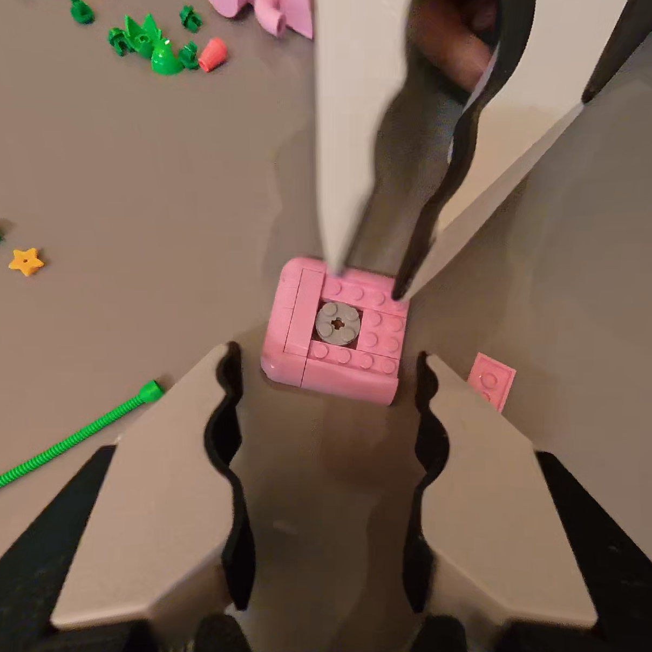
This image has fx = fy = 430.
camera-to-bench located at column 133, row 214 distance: 17.1 centimetres
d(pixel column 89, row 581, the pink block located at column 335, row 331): 10.5 centimetres
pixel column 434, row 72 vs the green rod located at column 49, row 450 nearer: the green rod located at column 49, row 450
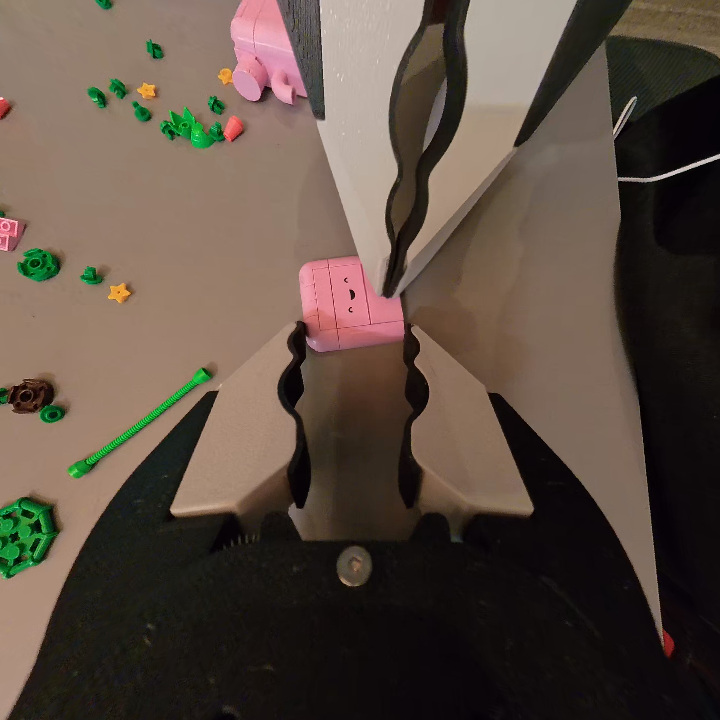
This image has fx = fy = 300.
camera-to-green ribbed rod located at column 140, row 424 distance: 13.7 centimetres
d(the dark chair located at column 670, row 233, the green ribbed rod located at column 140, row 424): 27.8 centimetres
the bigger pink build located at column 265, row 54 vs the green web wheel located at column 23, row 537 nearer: the green web wheel
